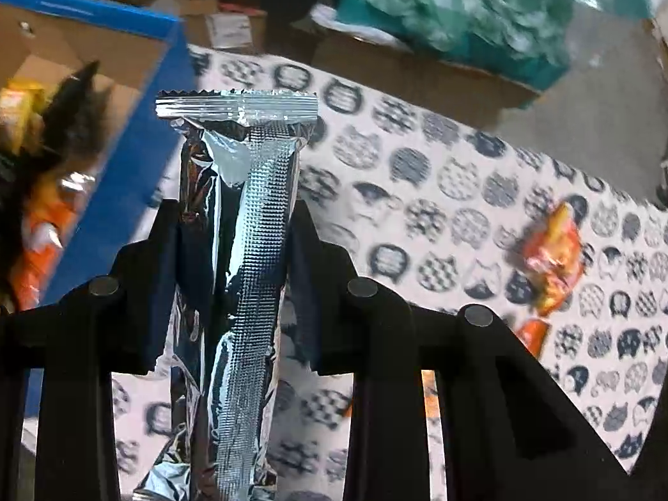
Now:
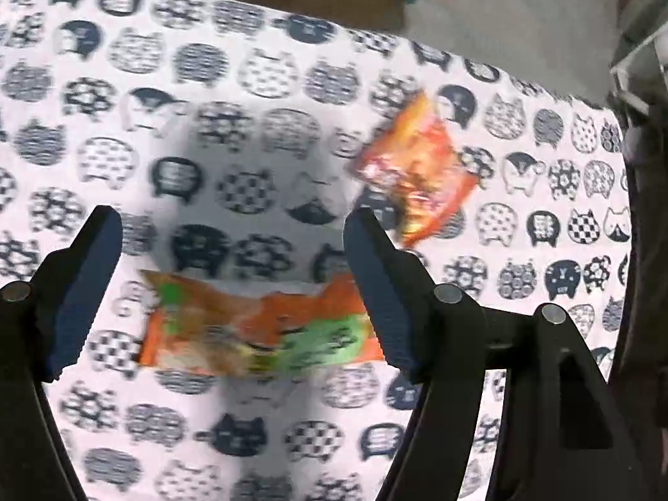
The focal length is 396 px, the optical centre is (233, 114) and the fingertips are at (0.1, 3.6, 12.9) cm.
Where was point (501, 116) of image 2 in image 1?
[603, 218]
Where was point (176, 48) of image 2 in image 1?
[391, 150]
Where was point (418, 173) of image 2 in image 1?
[562, 263]
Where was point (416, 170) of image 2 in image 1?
[561, 261]
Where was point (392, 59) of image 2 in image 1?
[541, 173]
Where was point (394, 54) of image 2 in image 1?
[542, 169]
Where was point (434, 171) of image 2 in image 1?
[570, 262]
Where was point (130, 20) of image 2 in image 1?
[352, 119]
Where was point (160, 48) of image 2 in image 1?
[378, 149]
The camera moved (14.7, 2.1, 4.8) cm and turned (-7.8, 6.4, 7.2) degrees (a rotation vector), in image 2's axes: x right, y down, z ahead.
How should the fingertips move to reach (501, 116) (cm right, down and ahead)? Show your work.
Match in image 1: (603, 218)
Lens distortion: too large to triangulate
Depth by eye ≈ 27.5 cm
Right of the camera ≈ 22.3 cm
Down from the camera ≈ 0.1 cm
From the fingertips = (right, down, depth) − fingertips = (22.3, 0.1, 27.5) − (0.1, 3.6, 12.9) = (22.2, -3.5, 14.6) cm
If I closed now, would that point be between the fingertips? no
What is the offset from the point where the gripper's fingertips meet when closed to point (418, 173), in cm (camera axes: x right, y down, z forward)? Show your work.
Match in image 1: (562, 263)
Lens distortion: too large to triangulate
Depth by eye ≈ 22.2 cm
Right of the camera ≈ 11.4 cm
Down from the camera ≈ 3.6 cm
From the fingertips = (right, down, depth) − fingertips = (11.4, 3.6, 22.2) − (0.1, 3.6, 12.9) = (11.3, 0.0, 9.3) cm
If I closed now, would that point be between the fingertips? no
